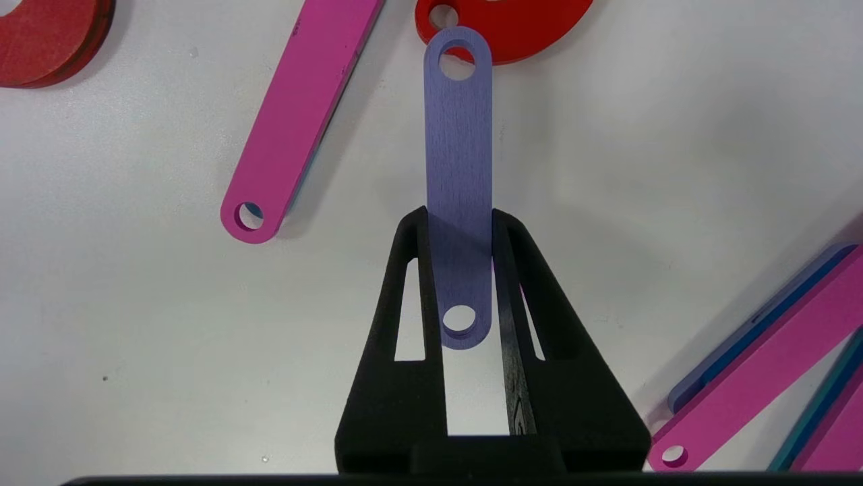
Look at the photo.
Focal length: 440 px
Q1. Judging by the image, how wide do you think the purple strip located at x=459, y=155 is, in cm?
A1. 1.8 centimeters

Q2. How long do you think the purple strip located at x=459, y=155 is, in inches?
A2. 3.5 inches

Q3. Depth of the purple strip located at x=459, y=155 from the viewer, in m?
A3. 0.118 meters

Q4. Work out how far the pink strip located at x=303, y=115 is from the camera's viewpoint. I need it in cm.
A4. 13.6 centimeters

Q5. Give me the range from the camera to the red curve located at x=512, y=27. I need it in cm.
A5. 13.5 centimeters

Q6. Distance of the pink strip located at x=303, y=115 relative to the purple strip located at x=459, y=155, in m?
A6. 0.053 meters

